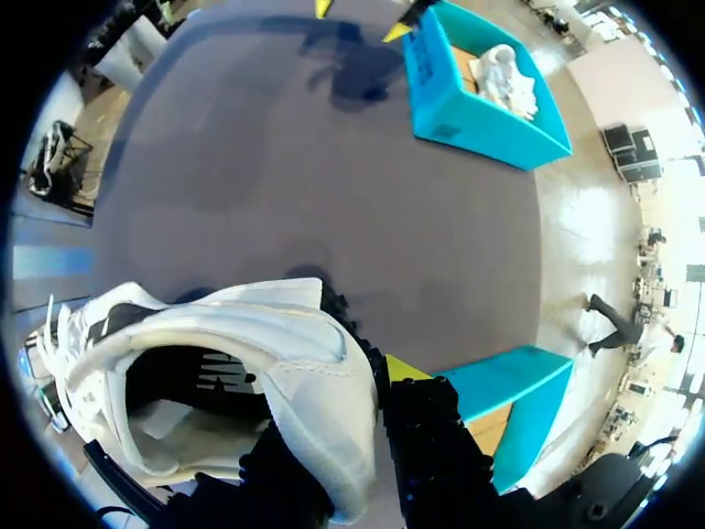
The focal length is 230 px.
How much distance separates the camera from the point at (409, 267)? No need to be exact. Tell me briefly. The camera sees the point at (409, 267) at a depth of 346 mm.
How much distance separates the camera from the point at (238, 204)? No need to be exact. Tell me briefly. From the lens, the point at (238, 204) is about 281 mm away.
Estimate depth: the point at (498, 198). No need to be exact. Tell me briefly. The point at (498, 198) appears at a camera distance of 389 mm.
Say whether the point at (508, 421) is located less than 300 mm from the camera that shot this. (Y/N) N
